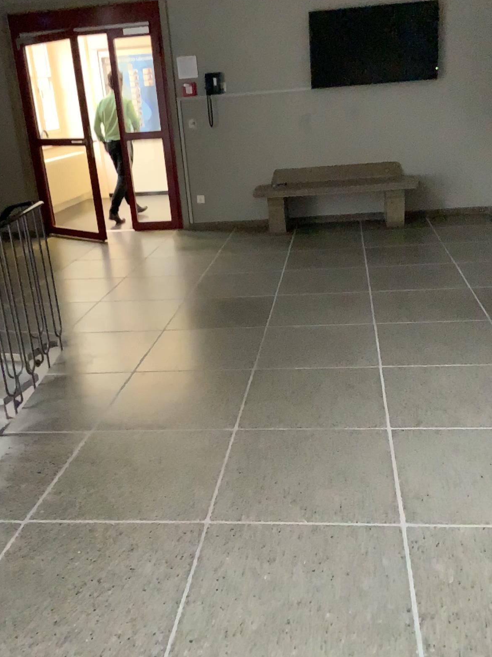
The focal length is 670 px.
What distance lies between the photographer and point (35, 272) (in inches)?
152

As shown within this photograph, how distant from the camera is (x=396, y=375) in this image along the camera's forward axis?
3438 millimetres

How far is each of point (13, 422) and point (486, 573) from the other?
228cm

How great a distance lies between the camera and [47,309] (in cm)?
382

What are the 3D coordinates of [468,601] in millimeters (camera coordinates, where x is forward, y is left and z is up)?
(1944, -642, -788)

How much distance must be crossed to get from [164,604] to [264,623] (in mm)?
318

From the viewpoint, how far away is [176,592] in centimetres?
208

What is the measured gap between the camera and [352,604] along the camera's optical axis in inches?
77.3

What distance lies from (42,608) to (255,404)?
1455 mm

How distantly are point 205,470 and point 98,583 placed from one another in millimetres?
700

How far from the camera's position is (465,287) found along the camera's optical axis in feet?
15.5

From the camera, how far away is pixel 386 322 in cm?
419

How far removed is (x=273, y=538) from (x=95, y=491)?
0.78m

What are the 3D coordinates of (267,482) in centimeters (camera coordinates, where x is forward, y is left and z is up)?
(261, -8, -60)

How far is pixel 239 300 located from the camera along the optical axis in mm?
4808

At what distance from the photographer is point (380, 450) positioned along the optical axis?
275 centimetres

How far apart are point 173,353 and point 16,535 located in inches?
67.3

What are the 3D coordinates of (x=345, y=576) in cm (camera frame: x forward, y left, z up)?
(208, -31, -76)
